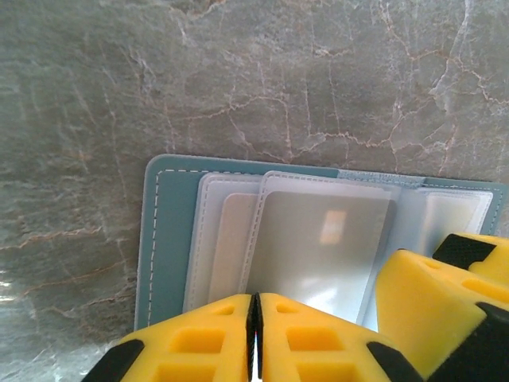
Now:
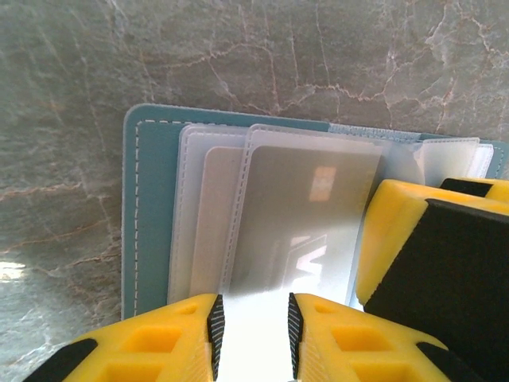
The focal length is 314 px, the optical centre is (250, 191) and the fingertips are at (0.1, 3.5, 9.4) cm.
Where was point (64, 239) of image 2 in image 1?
[81, 280]
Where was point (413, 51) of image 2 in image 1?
[418, 101]
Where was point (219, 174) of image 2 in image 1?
[234, 219]
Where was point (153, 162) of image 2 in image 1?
[172, 208]
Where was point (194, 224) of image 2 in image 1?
[208, 266]
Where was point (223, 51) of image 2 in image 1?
[242, 103]
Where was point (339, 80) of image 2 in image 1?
[349, 128]
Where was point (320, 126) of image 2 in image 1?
[329, 173]
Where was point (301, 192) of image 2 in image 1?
[312, 236]
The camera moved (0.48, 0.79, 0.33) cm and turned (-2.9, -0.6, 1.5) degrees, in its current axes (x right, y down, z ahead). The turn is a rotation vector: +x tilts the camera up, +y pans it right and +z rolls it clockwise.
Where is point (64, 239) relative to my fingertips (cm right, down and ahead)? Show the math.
Same point in image 1: (81, 280)
Lens distortion: small
Without the rotation = (81, 280) rotated by (2.9, 0.6, -1.5) degrees = (90, 267)
Parallax in y = 267 - 239 = 28 px
Pixels from centre = 267 - 191 = 76 px
Depth = (focal length * move down - pixels from centre * move ahead) / parallax = (314 * 0.79 - 76 * 0.33) / 28 = (248.06 - 25.08) / 28 = 222.98 / 28 = 8.0 cm
Right of the camera = (x - centre x) * depth / focal length = (64 - 250) * 8.0 / 314 = -4.7 cm
Down from the camera = (y - centre y) * depth / focal length = (239 - 191) * 8.0 / 314 = 1.2 cm
From the fingertips = (right, down, depth) - fingertips = (-4.7, 1.2, 8.0) - (0.1, 3.5, 9.4) = (-4.8, -2.3, -1.4) cm
Would closing now pinch that exact spot? no
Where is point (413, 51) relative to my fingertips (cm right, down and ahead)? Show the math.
Same point in image 1: (418, 101)
Lens distortion: small
Without the rotation = (418, 101) rotated by (2.9, 0.6, -1.5) degrees = (422, 78)
Parallax in y = 78 - 51 = 27 px
Pixels from centre = 78 - 191 = -113 px
Depth = (focal length * move down - pixels from centre * move ahead) / parallax = (314 * 0.79 - (-113) * 0.33) / 27 = (248.06 - (-37.29)) / 27 = 285.35 / 27 = 10.6 cm
Right of the camera = (x - centre x) * depth / focal length = (413 - 250) * 10.6 / 314 = 5.5 cm
Down from the camera = (y - centre y) * depth / focal length = (51 - 191) * 10.6 / 314 = -4.7 cm
From the fingertips = (right, down, depth) - fingertips = (5.5, -4.7, 10.6) - (0.1, 3.5, 9.4) = (5.4, -8.2, 1.2) cm
Would closing now pinch that exact spot? no
